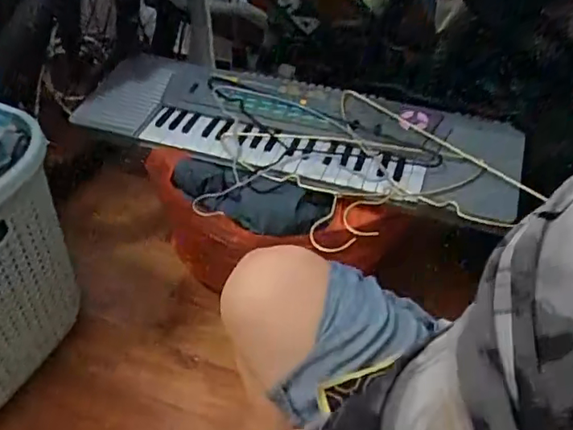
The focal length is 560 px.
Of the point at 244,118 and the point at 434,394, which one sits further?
the point at 244,118

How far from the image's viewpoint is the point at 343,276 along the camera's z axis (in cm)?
50.0

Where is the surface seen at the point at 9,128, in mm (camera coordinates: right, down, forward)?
(-371, -116, 752)

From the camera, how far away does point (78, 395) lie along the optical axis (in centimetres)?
82.7

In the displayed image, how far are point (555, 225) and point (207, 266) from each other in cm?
62.3

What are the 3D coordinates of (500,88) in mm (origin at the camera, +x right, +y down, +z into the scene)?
(331, -196, 870)

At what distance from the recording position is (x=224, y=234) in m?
0.78

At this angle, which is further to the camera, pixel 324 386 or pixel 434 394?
pixel 324 386

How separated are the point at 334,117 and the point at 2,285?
525mm

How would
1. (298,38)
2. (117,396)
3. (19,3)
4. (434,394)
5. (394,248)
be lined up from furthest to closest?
(19,3), (298,38), (117,396), (394,248), (434,394)

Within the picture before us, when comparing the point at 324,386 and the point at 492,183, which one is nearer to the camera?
the point at 324,386

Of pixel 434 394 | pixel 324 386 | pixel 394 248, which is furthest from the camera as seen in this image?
pixel 394 248

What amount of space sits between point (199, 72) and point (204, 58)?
628 millimetres

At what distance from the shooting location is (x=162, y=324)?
0.92 m

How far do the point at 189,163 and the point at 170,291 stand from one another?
233mm

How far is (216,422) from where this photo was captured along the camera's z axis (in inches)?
33.59

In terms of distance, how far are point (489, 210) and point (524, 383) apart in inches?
20.20

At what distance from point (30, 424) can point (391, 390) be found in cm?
66.9

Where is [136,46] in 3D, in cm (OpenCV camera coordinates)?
(-30.9, -34.7, 115.6)

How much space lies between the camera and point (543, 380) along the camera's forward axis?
24.8 cm

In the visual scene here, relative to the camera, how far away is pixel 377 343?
45.4 cm

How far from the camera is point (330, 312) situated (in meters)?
0.46

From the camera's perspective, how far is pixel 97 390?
0.83m
